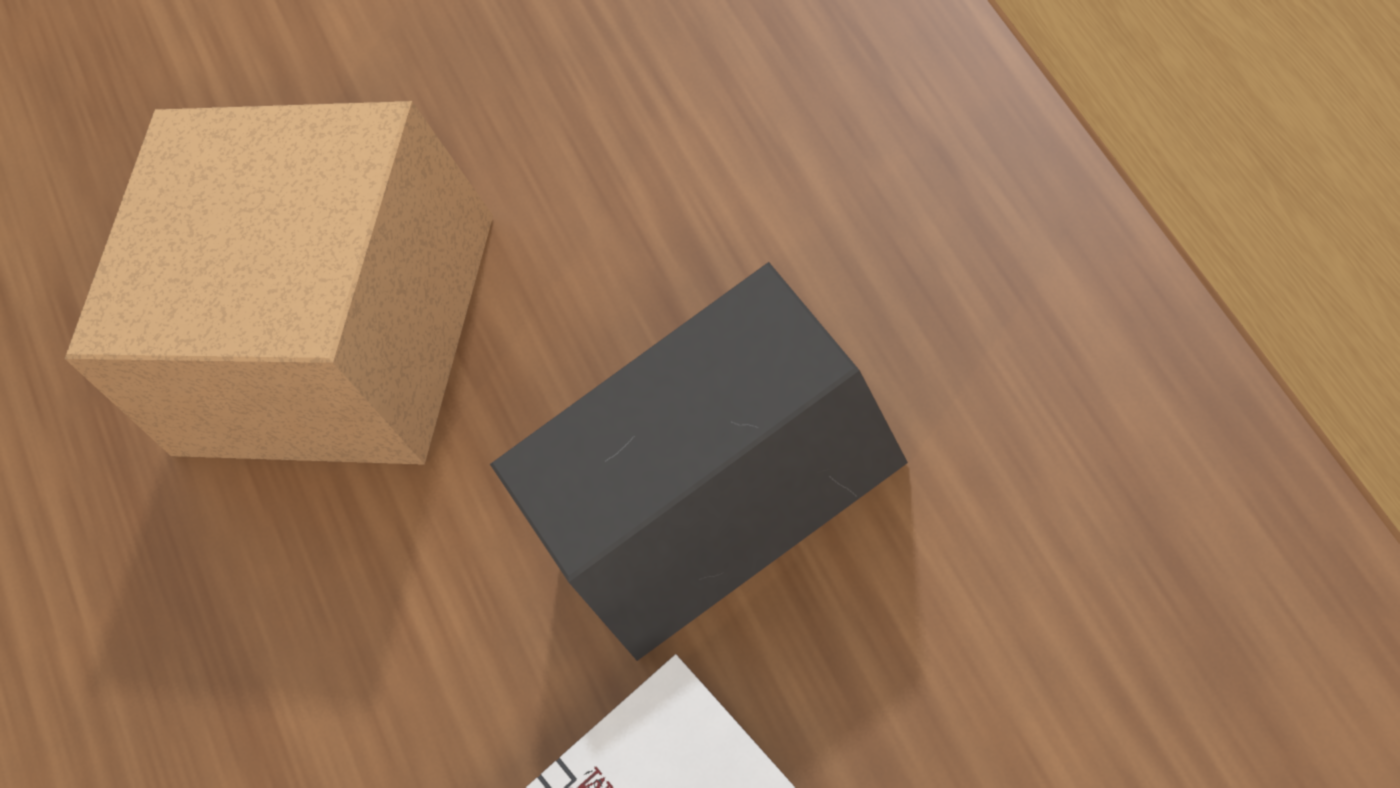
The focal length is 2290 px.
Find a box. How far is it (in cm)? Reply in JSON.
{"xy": [701, 461], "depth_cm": 47.5}
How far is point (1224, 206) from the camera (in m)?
1.341
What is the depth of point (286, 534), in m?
0.555
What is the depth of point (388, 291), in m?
0.533
